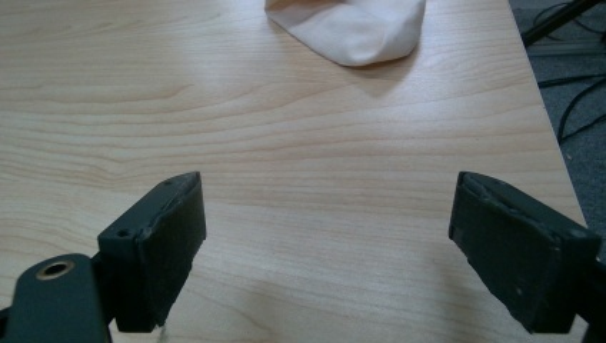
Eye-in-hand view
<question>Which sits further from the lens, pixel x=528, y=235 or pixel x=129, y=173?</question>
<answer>pixel x=129, y=173</answer>
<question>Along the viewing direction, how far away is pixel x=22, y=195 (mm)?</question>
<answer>168 millimeters</answer>
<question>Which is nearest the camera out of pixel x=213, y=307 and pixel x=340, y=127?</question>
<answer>pixel x=213, y=307</answer>
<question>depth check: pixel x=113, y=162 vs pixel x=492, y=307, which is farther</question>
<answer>pixel x=113, y=162</answer>
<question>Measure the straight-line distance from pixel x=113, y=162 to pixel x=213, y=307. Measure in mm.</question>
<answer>109 millimeters</answer>
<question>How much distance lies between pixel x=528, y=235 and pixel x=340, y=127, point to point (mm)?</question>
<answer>103 millimeters</answer>
